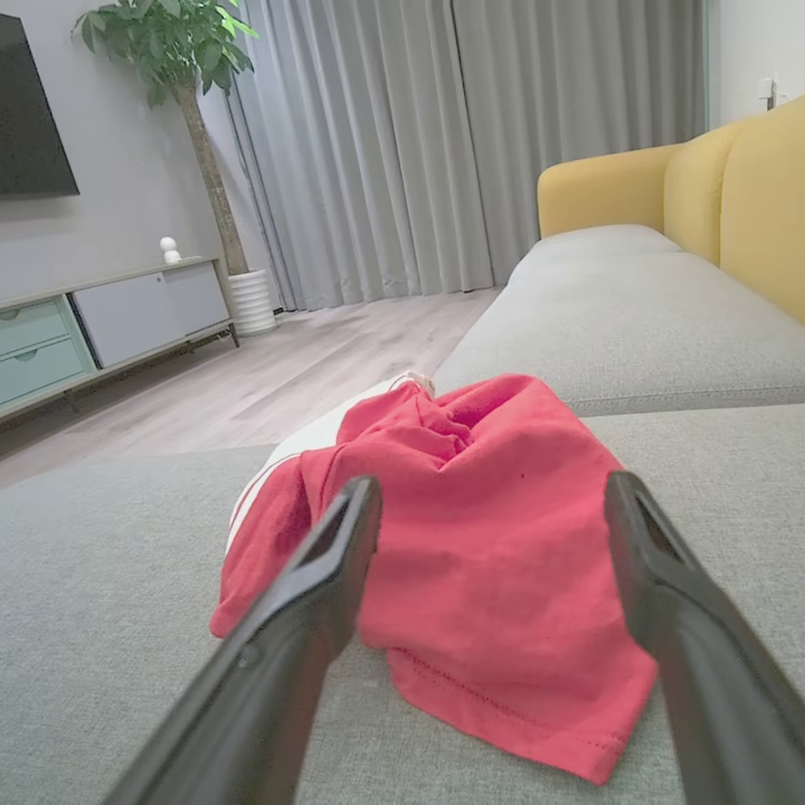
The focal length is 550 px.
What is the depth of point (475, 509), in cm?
23.3
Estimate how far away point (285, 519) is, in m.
0.253
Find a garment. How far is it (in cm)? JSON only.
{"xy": [473, 537], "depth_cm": 22.4}
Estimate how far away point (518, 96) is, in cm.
330.2
